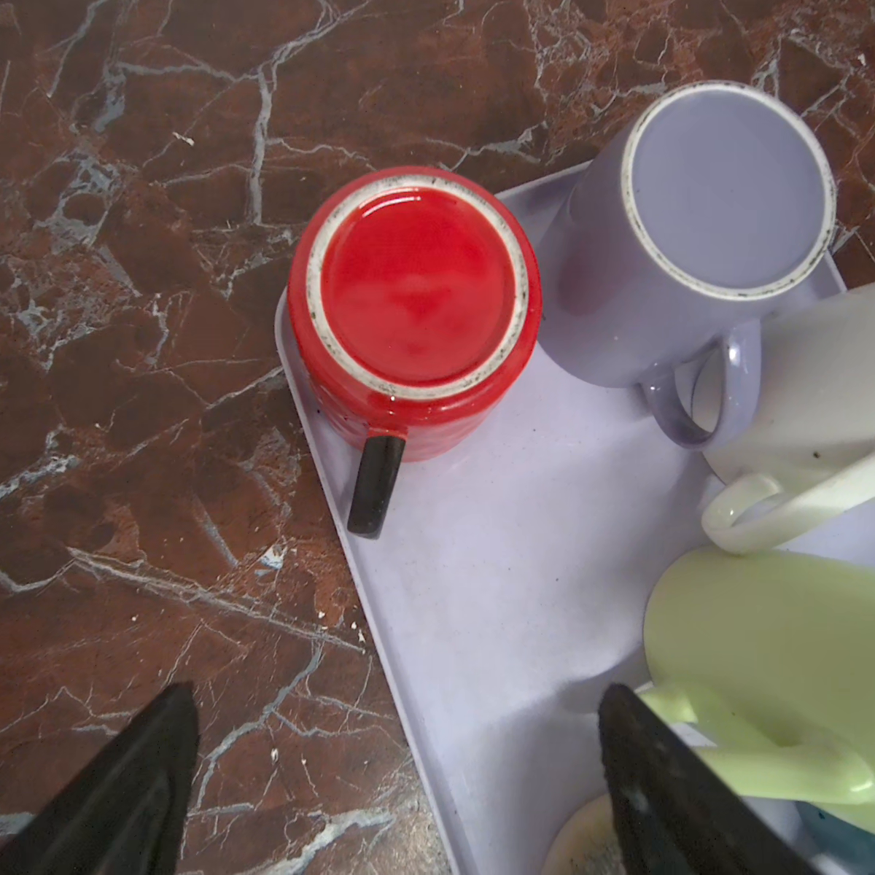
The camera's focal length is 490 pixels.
Increasing the gripper's distance from the lavender plastic tray @ (502, 531) requires a lateral move to the left.
The glossy red mug @ (420, 302), as compared with the lavender mug @ (715, 197), is found further to the left in the image.
Distance to the camera of the lavender plastic tray @ (502, 531), compared with the glossy red mug @ (420, 302): farther.
